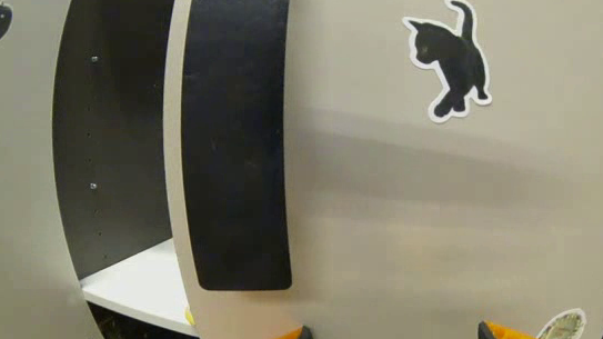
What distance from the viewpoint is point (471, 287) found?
0.137 m

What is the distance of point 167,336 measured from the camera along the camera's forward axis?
48.9 cm

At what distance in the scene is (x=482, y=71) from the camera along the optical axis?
12.4 cm

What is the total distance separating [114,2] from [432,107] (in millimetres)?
461

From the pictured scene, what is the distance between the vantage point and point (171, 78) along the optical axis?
0.126 metres

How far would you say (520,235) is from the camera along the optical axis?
0.133 m

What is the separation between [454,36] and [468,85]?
2.4 cm

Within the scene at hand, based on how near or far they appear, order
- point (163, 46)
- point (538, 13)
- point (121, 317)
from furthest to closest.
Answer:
point (163, 46)
point (121, 317)
point (538, 13)

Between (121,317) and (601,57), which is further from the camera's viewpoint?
(121,317)

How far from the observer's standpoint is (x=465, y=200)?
0.433ft

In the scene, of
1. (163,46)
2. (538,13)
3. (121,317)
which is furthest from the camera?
(163,46)

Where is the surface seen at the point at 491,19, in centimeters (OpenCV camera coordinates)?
(7.6, -7.3, 12.0)

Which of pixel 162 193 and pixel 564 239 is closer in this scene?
pixel 564 239

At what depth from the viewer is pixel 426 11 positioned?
0.398ft

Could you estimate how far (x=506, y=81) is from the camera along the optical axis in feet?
0.407

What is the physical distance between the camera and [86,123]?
37.4 centimetres

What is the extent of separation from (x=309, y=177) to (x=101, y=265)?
398 millimetres

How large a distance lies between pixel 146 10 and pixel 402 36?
1.558 feet

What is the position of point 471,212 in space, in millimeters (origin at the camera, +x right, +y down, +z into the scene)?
(69, 21, 133)

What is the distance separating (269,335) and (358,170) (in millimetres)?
93

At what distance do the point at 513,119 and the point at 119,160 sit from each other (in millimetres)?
462

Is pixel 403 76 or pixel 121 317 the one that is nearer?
pixel 403 76

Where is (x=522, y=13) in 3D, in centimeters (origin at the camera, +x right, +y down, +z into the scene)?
(9.3, -8.0, 11.9)
